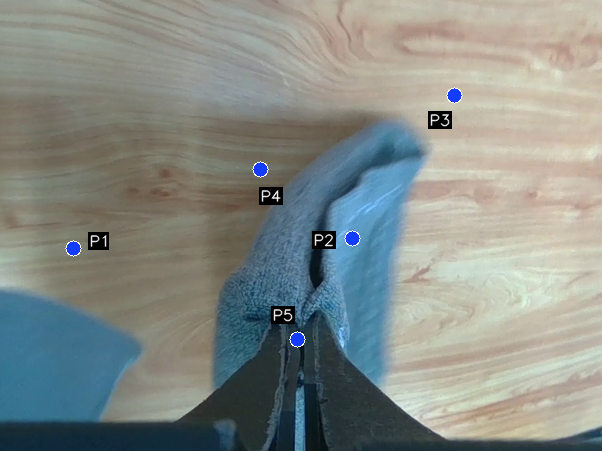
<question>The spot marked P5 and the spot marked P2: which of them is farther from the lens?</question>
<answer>The spot marked P2.</answer>
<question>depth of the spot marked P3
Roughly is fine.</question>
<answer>14 inches.</answer>
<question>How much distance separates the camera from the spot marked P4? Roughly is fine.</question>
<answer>12 inches.</answer>
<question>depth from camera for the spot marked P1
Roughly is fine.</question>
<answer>11 inches.</answer>
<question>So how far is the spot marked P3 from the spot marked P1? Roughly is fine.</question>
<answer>10 inches.</answer>
